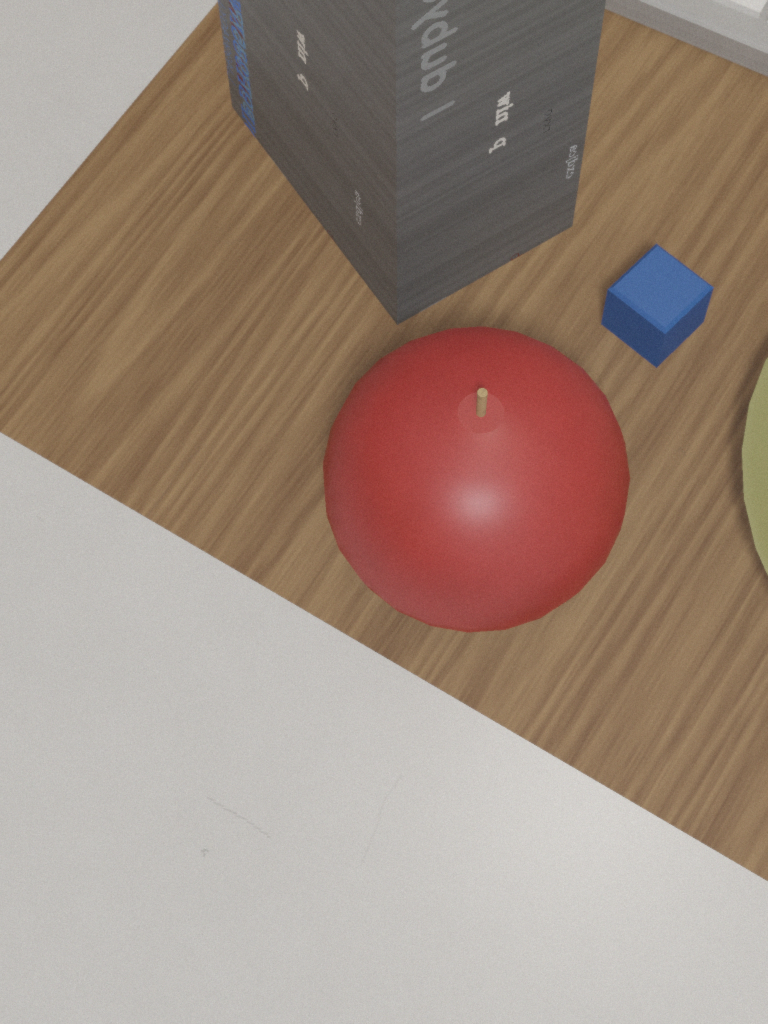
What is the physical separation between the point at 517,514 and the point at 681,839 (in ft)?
0.337

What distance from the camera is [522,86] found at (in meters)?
0.478

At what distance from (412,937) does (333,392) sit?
161 millimetres

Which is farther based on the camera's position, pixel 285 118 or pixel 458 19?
pixel 285 118

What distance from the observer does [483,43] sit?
451 millimetres

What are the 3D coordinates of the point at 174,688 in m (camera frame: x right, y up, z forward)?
(-0.057, -0.048, 0.499)

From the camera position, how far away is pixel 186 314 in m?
0.549

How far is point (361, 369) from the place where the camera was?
0.541 m

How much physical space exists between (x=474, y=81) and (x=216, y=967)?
0.769 ft

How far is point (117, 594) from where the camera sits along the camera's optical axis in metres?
0.511

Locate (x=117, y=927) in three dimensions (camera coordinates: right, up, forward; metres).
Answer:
(-0.069, -0.107, 0.472)

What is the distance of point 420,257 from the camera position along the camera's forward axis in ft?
1.708

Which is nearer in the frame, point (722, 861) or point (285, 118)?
point (722, 861)

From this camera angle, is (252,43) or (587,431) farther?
(252,43)

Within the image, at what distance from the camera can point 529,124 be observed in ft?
1.627

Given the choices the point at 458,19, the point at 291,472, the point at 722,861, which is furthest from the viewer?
the point at 291,472

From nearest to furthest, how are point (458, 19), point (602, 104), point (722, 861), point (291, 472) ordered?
point (458, 19)
point (722, 861)
point (291, 472)
point (602, 104)

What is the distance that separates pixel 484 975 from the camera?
466 mm

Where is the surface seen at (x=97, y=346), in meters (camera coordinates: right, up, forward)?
(-0.085, 0.049, 0.545)

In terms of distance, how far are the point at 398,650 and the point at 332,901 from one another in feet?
0.234

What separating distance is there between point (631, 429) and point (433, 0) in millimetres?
155

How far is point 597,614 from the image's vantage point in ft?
1.663

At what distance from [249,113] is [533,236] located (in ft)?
0.319
